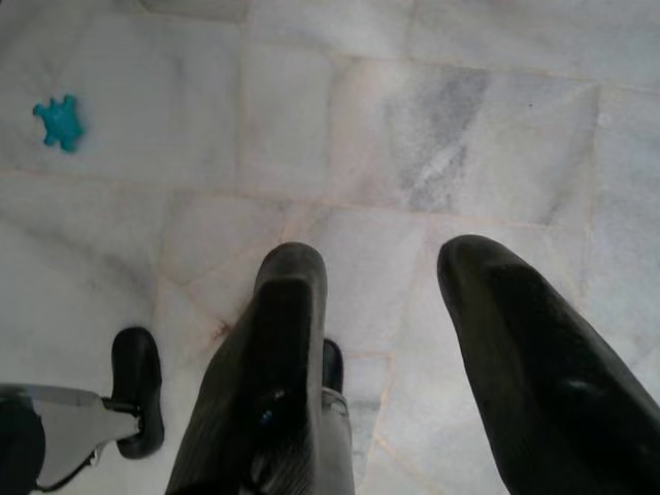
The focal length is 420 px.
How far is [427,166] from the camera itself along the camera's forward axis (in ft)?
2.147

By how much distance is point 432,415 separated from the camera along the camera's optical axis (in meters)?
0.630

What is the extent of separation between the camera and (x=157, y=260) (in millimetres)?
653

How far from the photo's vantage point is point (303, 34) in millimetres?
674

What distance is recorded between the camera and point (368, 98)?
0.664m

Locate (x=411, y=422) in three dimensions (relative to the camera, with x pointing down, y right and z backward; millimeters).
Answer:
(267, 123, -631)

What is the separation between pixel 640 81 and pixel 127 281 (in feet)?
2.845

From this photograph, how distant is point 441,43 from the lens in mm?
668

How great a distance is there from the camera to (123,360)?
616 mm

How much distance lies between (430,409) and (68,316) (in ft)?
1.897

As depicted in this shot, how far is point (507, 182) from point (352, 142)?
251 millimetres

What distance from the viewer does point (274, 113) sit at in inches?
26.22

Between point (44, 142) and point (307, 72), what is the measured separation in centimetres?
43.5

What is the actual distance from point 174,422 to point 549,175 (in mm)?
692

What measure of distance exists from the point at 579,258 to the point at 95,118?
31.36 inches

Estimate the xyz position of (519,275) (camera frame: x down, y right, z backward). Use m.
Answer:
(0.005, 0.033, -0.073)

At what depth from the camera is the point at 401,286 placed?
643 millimetres

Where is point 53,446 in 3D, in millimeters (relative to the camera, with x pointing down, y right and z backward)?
(187, -259, -390)
